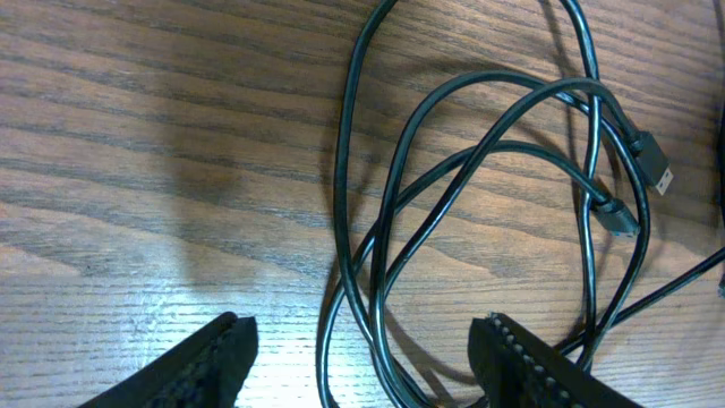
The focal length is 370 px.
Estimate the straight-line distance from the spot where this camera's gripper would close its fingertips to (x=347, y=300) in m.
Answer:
0.056

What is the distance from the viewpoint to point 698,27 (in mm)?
183

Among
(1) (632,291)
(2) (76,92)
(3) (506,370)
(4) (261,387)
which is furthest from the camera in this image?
(1) (632,291)

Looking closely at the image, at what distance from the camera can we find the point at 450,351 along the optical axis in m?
0.168

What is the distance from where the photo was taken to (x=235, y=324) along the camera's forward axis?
3.61 inches

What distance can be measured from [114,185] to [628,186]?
226 mm

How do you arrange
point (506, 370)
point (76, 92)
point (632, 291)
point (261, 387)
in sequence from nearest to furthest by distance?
1. point (506, 370)
2. point (76, 92)
3. point (261, 387)
4. point (632, 291)

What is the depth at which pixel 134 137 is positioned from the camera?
4.80 inches

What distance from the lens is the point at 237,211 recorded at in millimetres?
134

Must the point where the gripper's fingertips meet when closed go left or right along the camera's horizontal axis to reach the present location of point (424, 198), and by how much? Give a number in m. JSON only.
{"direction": "right", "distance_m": 0.026}

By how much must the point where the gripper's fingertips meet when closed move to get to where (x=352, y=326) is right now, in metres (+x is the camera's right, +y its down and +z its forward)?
(-0.004, 0.017, 0.058)

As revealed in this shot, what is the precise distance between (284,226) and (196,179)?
3.5 centimetres

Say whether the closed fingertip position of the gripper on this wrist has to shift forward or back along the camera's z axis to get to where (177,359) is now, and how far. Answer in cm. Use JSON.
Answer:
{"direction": "back", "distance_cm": 2.7}

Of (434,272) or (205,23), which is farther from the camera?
(434,272)

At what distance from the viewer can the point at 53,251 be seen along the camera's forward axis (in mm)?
120

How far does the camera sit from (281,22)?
130 millimetres

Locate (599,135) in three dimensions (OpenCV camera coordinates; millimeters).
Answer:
(107, -31, 166)

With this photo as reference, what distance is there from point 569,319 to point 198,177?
184mm

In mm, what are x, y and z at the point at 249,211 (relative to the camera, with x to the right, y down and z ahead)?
(-42, 3, 135)

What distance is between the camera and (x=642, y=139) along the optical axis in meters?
0.171

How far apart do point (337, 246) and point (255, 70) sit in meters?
0.070

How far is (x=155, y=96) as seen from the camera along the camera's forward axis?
12.2cm

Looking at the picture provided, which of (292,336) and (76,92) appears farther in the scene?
(292,336)

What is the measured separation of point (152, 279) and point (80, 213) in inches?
1.23

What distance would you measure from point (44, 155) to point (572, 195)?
0.211 meters

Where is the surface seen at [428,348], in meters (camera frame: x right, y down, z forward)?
(0.028, 0.065, 0.164)

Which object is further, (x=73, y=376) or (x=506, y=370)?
(x=73, y=376)
